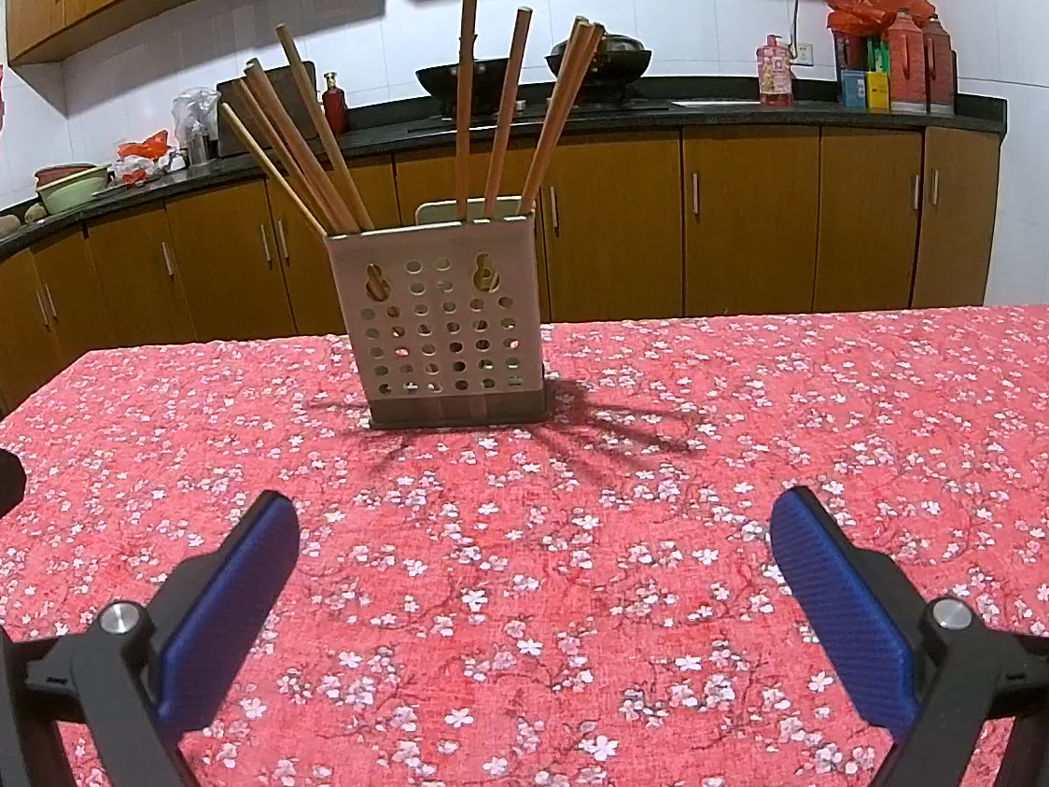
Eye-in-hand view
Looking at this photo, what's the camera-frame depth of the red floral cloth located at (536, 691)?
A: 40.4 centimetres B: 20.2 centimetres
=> B
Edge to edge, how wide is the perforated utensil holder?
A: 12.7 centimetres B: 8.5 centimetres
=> A
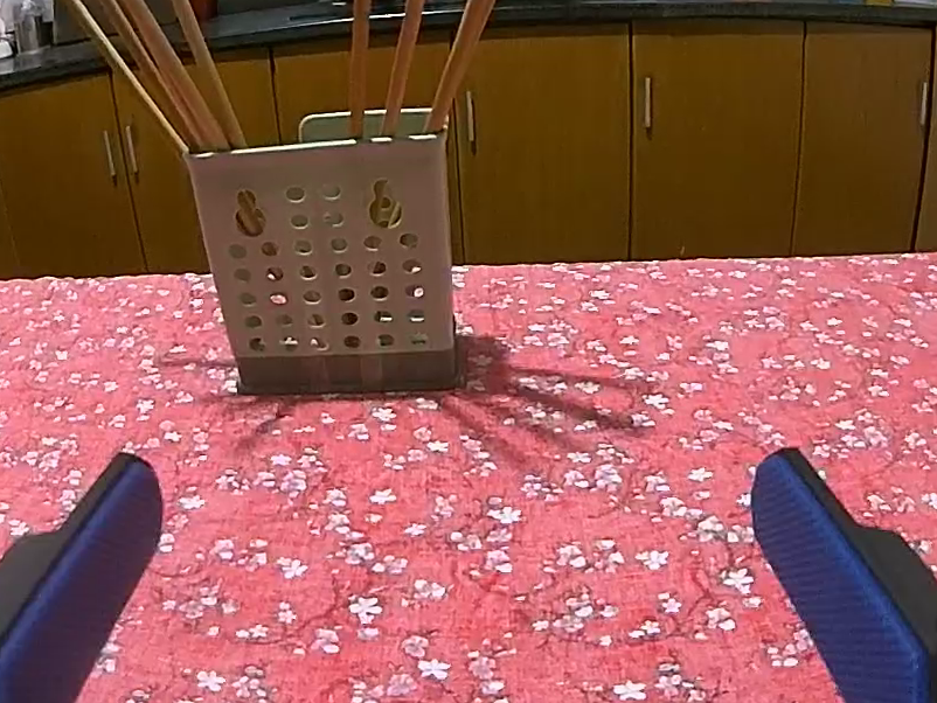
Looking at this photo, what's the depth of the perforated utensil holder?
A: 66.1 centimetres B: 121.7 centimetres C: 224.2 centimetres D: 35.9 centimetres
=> D
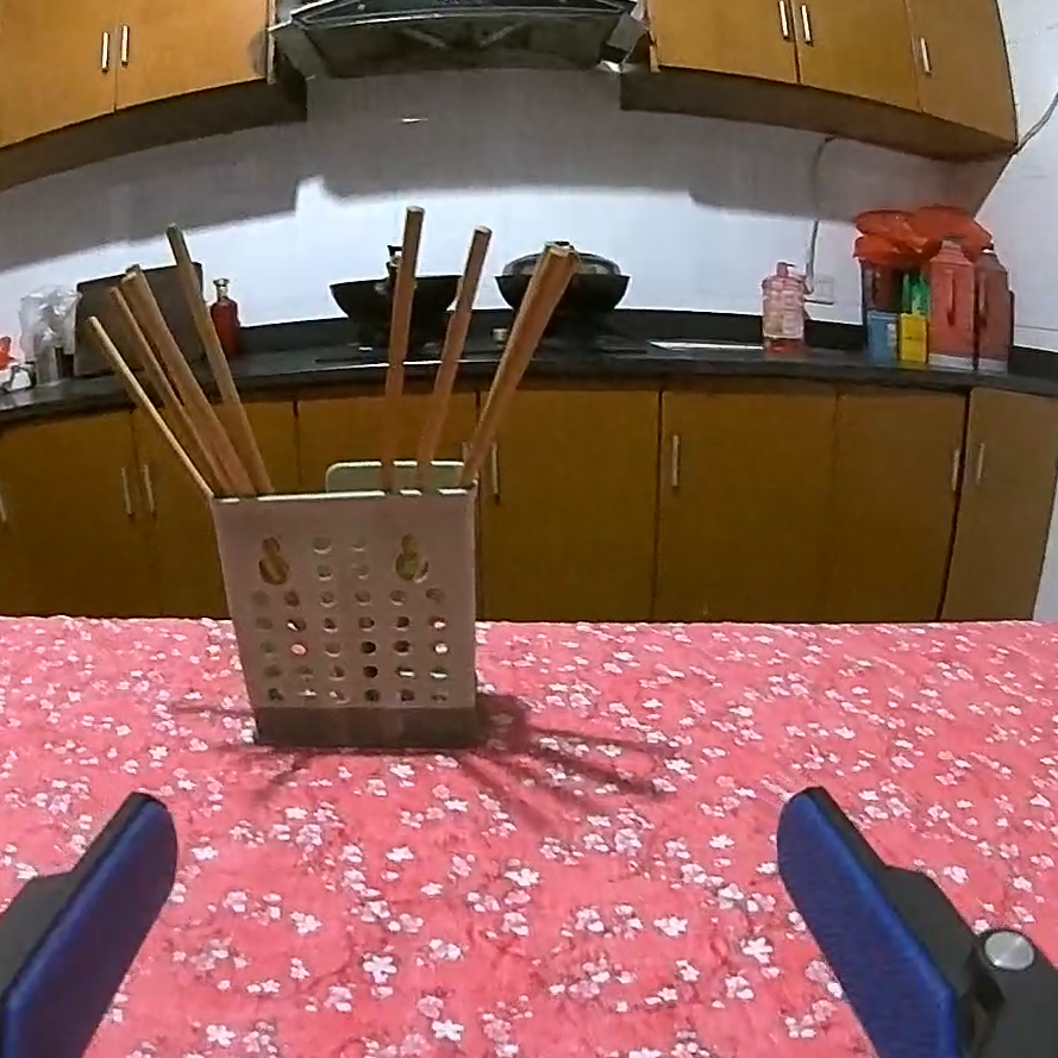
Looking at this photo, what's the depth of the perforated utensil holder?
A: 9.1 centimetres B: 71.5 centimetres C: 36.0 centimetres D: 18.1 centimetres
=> C
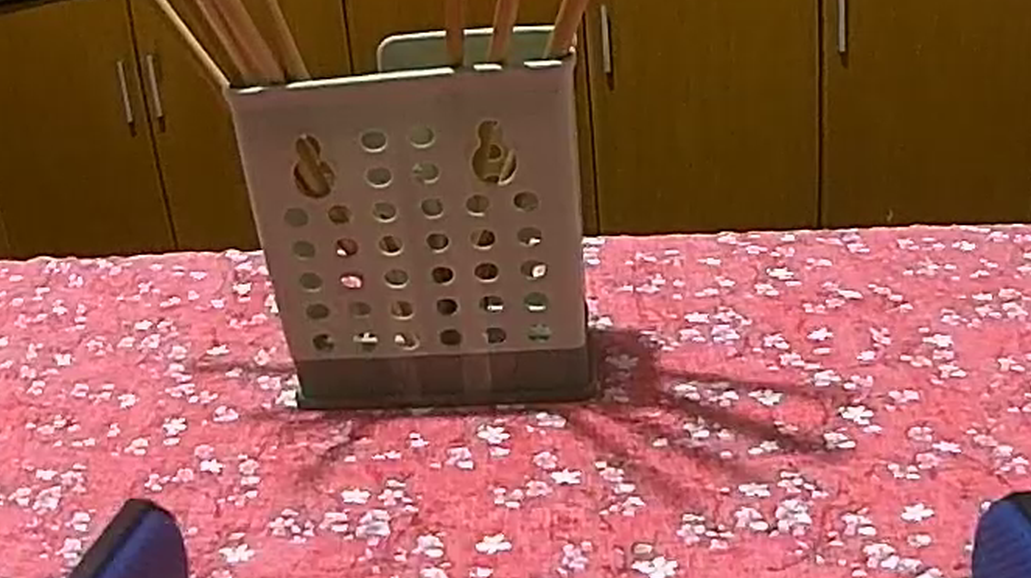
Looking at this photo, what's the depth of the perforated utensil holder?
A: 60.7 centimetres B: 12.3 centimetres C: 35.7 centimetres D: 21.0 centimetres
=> C
